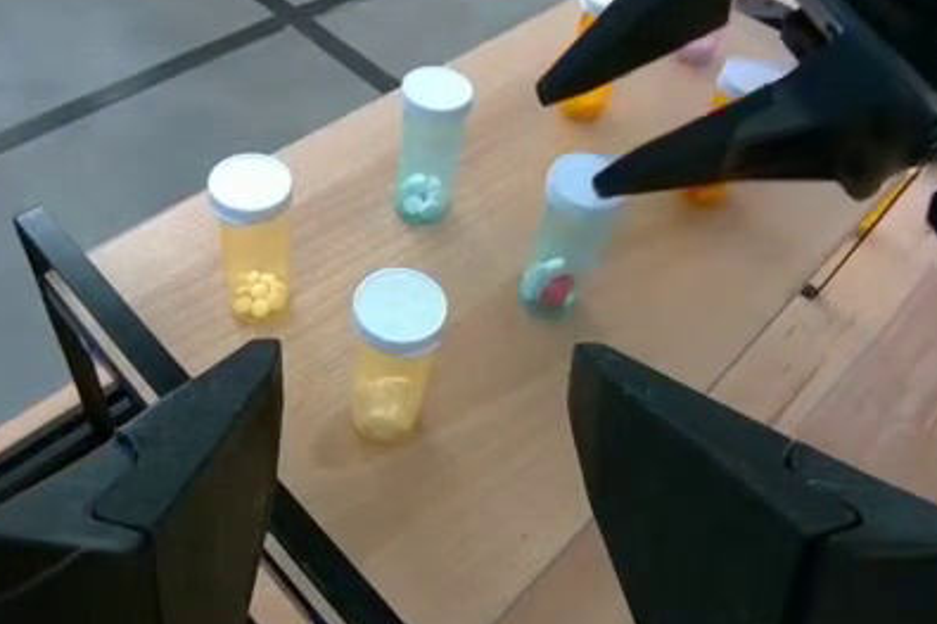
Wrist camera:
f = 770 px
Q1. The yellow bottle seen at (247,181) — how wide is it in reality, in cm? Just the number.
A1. 2.2

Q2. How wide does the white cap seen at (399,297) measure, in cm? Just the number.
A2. 2.6

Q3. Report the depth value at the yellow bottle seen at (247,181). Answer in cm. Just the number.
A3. 24.2

